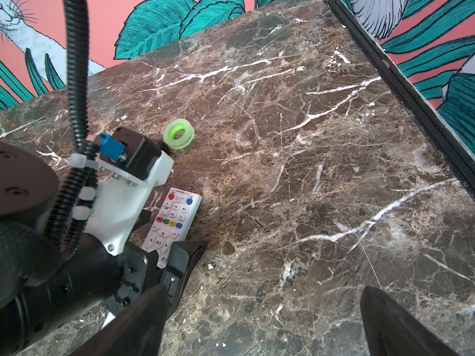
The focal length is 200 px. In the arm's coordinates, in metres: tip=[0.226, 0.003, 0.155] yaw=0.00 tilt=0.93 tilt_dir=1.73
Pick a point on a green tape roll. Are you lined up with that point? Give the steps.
Green tape roll: at (177, 144)
Going straight down, the gripper lands at: (288, 291)
Gap right in the image ≈ -0.169 m
Gap up in the image ≈ 0.205 m
Image right, in the arm's axes = (cos(yaw), sin(yaw)) = (cos(0.00), sin(0.00)) = (1.000, 0.000)
Image up, in the arm's axes = (-sin(yaw), cos(yaw)) = (0.000, 1.000)
Move = gap right × image right + gap up × image up = -0.169 × (1.000, 0.000) + 0.205 × (0.000, 1.000) = (-0.169, 0.205) m
Goal = tip + move = (0.226, 0.003) + (-0.169, 0.205) = (0.057, 0.208) m
Length of the move = √((-0.169)² + 0.205²) = 0.266 m
Lined up (within 0.02 m)? 0.266 ≥ 0.02, so no
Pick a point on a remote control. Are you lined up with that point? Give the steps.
Remote control: at (171, 226)
Going straight down, the gripper lands at: (288, 291)
Gap right in the image ≈ -0.148 m
Gap up in the image ≈ 0.073 m
Image right, in the arm's axes = (cos(yaw), sin(yaw)) = (cos(0.00), sin(0.00)) = (1.000, 0.000)
Image up, in the arm's axes = (-sin(yaw), cos(yaw)) = (0.000, 1.000)
Move = gap right × image right + gap up × image up = -0.148 × (1.000, 0.000) + 0.073 × (0.000, 1.000) = (-0.148, 0.073) m
Goal = tip + move = (0.226, 0.003) + (-0.148, 0.073) = (0.078, 0.076) m
Length of the move = √((-0.148)² + 0.073²) = 0.165 m
Lined up (within 0.02 m)? 0.165 ≥ 0.02, so no
